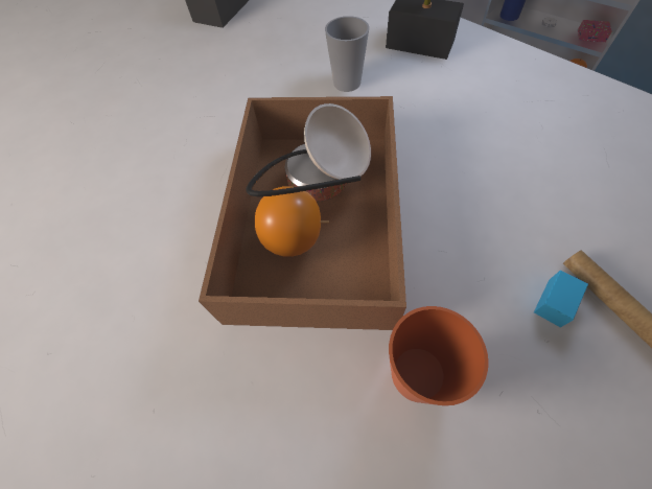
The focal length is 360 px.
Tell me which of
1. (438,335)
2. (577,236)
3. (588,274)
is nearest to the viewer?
(438,335)

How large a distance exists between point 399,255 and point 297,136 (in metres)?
0.28

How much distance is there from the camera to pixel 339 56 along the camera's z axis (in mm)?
547

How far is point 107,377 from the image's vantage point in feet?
1.28

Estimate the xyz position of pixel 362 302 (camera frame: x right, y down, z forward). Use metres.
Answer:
(0.034, 0.055, 0.337)

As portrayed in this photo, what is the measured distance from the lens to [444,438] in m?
0.34

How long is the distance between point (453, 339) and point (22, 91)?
32.83 inches

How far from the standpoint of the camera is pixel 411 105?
1.905ft

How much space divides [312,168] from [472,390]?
12.56 inches

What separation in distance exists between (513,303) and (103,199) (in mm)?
562

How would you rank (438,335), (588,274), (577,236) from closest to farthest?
(438,335) → (588,274) → (577,236)

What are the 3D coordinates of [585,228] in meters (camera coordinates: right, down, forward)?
(0.330, -0.021, 0.448)

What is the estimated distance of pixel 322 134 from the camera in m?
0.46

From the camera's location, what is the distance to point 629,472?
0.32 meters

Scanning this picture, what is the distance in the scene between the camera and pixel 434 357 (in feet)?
1.24

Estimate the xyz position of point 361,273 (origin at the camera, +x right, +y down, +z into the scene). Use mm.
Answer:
(43, 35, 432)

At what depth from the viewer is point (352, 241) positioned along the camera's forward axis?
17.88 inches

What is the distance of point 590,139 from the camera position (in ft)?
1.71

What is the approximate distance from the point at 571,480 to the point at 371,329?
8.72 inches

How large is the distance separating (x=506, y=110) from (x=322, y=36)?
375 millimetres

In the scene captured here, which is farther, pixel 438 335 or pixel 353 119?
pixel 353 119

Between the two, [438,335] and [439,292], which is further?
[439,292]
